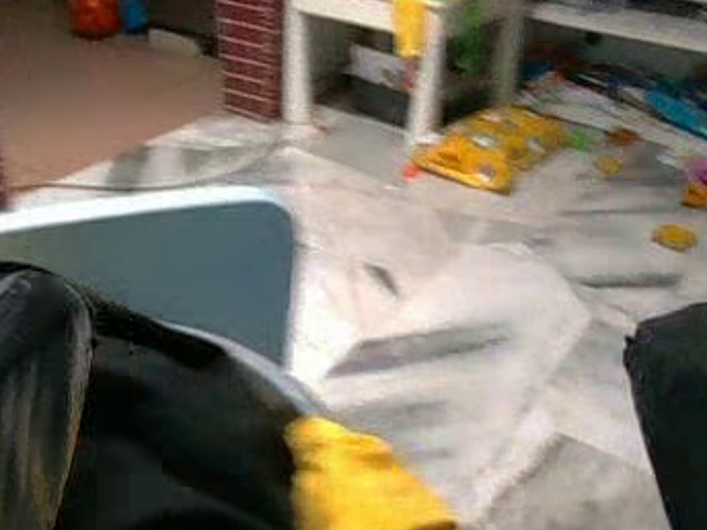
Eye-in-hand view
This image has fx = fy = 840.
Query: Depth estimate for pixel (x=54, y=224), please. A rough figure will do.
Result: Pixel (x=54, y=224) lies at roughly 50 cm from the camera.
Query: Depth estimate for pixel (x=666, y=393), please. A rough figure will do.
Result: Pixel (x=666, y=393) lies at roughly 9 cm from the camera.
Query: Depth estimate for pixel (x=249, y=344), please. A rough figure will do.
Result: Pixel (x=249, y=344) lies at roughly 58 cm from the camera.
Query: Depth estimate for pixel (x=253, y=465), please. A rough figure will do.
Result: Pixel (x=253, y=465) lies at roughly 34 cm from the camera.
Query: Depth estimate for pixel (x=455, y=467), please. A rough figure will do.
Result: Pixel (x=455, y=467) lies at roughly 116 cm from the camera.
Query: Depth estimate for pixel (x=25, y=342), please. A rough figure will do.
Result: Pixel (x=25, y=342) lies at roughly 8 cm from the camera.
